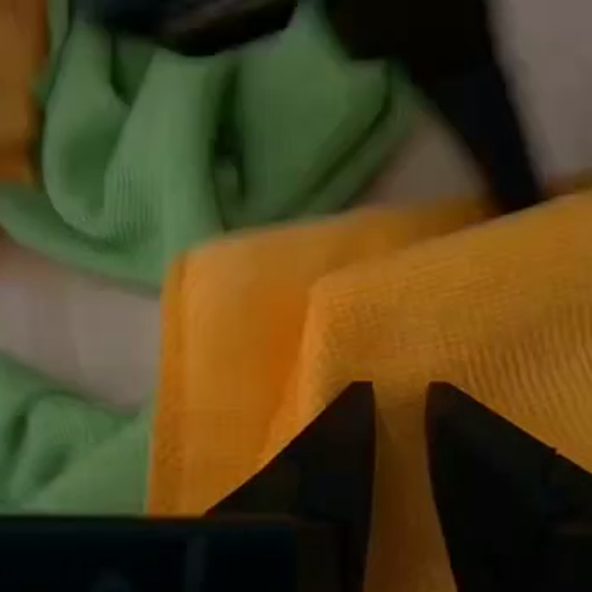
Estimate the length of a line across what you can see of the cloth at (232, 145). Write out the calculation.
Actual span ≈ 12.1 cm
Opposite edges: (41, 142), (387, 149)
Span in pixels = sqrt((387 - 41)^2 + (149 - 142)^2) = 346 px
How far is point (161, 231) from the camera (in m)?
0.184
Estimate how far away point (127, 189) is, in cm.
18.6
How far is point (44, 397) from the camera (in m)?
0.173
